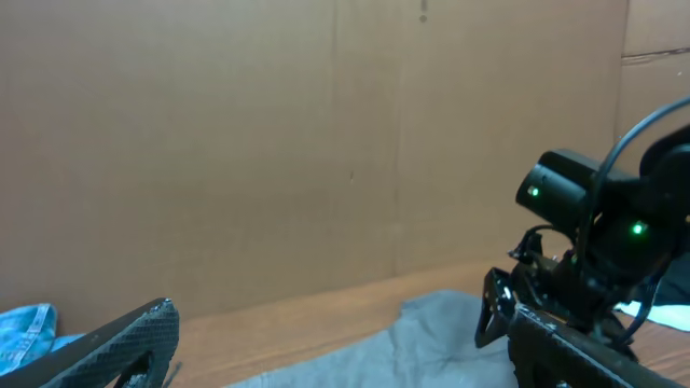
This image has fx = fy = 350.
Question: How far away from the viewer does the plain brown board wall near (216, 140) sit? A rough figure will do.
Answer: approximately 22 inches

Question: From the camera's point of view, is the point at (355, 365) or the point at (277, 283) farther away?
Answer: the point at (277, 283)

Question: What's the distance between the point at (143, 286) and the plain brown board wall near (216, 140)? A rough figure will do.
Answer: approximately 10 inches

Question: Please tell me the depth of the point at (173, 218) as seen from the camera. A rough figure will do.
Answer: approximately 22 inches

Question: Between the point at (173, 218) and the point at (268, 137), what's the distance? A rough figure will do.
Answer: approximately 8 inches

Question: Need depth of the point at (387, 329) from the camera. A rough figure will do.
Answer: approximately 22 inches

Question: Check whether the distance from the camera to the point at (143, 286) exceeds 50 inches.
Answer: no

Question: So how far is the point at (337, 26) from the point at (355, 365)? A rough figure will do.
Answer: approximately 21 inches

